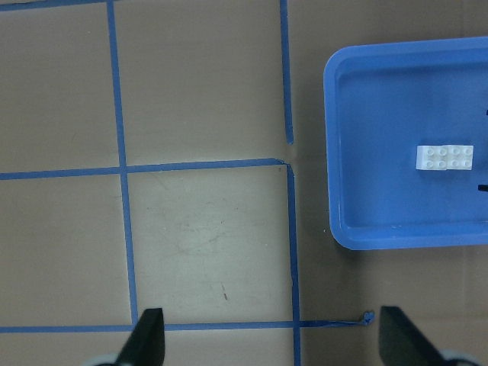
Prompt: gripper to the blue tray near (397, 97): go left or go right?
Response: right

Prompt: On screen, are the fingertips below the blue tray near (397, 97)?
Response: yes

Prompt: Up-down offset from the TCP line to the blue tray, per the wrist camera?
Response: up 142 mm

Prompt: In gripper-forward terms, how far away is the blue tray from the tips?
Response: 338 mm

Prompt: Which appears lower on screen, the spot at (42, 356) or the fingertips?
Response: the spot at (42, 356)

